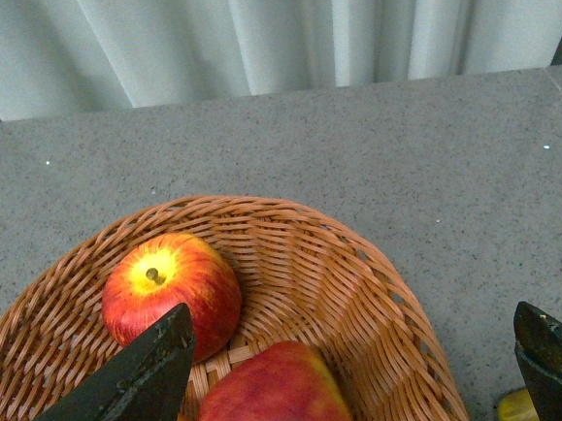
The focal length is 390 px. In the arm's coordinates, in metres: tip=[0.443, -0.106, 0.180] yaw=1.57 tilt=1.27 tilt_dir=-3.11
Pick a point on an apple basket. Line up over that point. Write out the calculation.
Apple basket: at (320, 288)
Going straight down, the gripper lands at: (347, 413)
Error right in the image ≈ -0.012 m
Error up in the image ≈ 0.081 m
Image right, in the arm's axes = (cos(yaw), sin(yaw)) = (cos(1.57), sin(1.57)) = (0.001, 1.000)
Image up, in the arm's axes = (-sin(yaw), cos(yaw)) = (-1.000, 0.001)
Move = error right * image right + error up * image up = -0.012 * (0.001, 1.000) + 0.081 * (-1.000, 0.001) = (-0.081, -0.012) m
Target = tip + move = (0.443, -0.106) + (-0.081, -0.012) = (0.362, -0.118) m
Distance to move = sqrt((-0.081)^2 + (-0.012)^2) = 0.082 m
Lined up before moving (within 0.02 m)? 0.082 >= 0.02, so no
